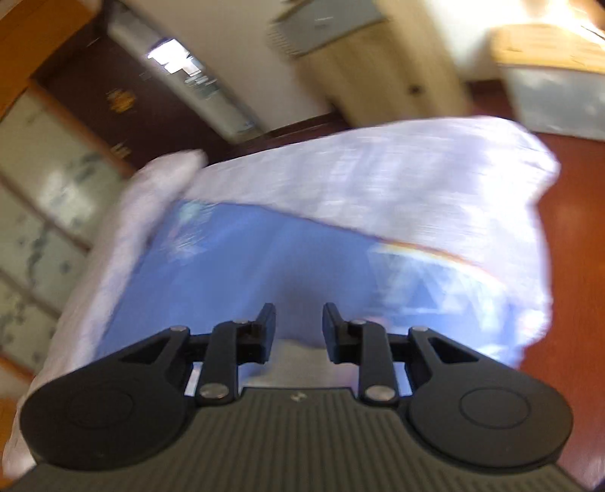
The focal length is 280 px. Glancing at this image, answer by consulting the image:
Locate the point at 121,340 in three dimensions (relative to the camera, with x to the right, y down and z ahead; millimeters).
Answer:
(-457, 252, 599)

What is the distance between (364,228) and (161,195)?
83.6 centimetres

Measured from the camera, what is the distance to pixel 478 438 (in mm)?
36

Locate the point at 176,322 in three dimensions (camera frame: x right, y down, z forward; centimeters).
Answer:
(-21.2, 13.7, 44.5)

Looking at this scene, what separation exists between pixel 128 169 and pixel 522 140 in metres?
2.398

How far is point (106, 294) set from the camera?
2.594 feet

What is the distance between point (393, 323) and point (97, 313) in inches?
38.08

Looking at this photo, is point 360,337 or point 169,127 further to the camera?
point 169,127

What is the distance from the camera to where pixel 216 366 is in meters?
0.066

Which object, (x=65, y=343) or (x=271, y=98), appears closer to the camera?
(x=65, y=343)

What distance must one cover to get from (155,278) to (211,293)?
31.2 cm

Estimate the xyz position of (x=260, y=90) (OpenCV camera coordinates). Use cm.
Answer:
(-24.9, -101.3, 167.1)

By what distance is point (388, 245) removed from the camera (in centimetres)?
25.4

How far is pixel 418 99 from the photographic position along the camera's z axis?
78.2cm

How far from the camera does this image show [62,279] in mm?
1683

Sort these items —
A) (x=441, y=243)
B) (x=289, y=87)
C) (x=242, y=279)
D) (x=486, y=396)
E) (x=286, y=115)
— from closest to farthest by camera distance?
(x=486, y=396), (x=441, y=243), (x=242, y=279), (x=289, y=87), (x=286, y=115)

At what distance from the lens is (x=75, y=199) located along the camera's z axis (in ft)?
5.554

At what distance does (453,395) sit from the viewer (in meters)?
0.050

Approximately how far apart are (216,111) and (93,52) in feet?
5.065

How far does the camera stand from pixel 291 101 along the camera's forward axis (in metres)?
1.620

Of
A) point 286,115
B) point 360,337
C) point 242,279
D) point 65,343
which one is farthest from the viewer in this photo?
point 286,115

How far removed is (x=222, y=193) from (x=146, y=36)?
2795mm
